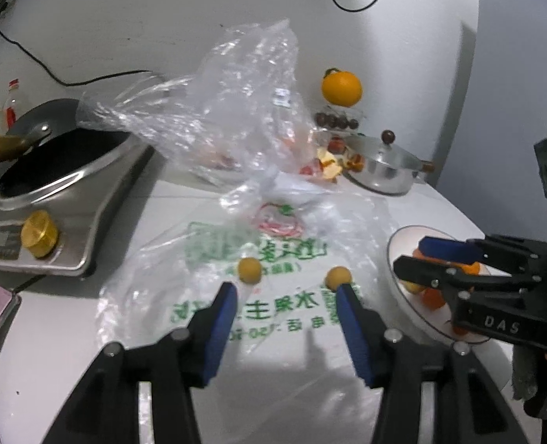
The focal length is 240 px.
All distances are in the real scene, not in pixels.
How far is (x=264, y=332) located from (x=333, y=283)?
83mm

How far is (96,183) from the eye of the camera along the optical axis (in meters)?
0.21

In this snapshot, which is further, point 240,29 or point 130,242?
point 240,29

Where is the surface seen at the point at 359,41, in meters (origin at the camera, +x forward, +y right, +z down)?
(0.496, 0.231, -0.505)

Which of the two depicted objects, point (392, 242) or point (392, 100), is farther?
point (392, 100)

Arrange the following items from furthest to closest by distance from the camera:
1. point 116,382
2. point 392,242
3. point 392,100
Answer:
point 392,100 → point 392,242 → point 116,382

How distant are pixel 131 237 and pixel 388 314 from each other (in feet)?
1.02

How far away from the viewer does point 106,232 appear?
0.793 feet

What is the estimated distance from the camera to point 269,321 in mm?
199

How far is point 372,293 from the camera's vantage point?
0.758ft

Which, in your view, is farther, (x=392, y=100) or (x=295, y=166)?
(x=392, y=100)

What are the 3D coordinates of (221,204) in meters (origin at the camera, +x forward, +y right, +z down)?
(0.250, -0.055, -0.019)

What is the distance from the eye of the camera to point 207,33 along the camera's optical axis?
0.42 metres

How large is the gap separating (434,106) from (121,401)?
1.01m

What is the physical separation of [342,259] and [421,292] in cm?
10.0

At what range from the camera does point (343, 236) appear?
268 mm

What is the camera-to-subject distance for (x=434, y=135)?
74.2cm

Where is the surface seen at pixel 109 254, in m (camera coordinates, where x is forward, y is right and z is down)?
(0.238, -0.197, 0.037)

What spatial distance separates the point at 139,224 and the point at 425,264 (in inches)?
12.63

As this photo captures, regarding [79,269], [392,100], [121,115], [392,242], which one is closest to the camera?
[79,269]

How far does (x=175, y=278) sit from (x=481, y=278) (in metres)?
0.25

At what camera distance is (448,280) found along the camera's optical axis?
11.6cm

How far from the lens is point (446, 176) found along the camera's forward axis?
569 mm
